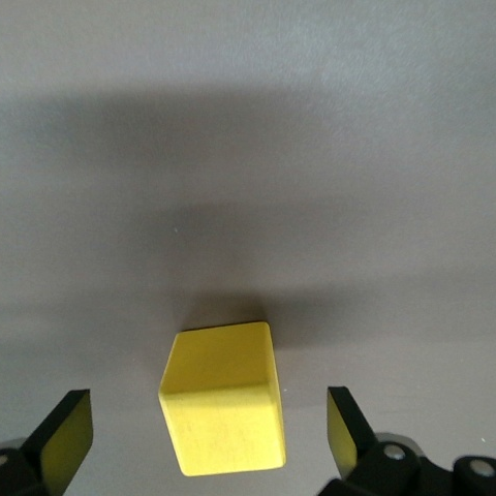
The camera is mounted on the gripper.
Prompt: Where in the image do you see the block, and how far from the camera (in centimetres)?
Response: 222,398, 16.6 centimetres

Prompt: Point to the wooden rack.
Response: Can't see any wooden rack

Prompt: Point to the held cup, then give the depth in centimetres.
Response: No held cup in this image

